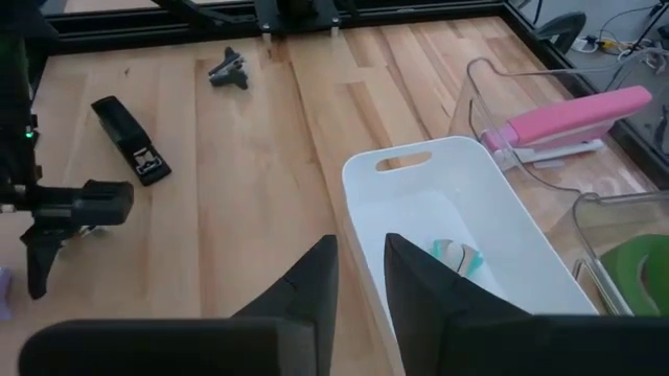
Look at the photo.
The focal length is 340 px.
Mirror this picture across its horizontal midline: is the dark stapler remover now right or left of centre?
left
Cutting away the image from the bottom up, is the black stapler gone before the dark stapler remover?
yes
With pixel rows counted downward from the top edge, which has the smaller row number, the black stapler or the dark stapler remover?
the dark stapler remover
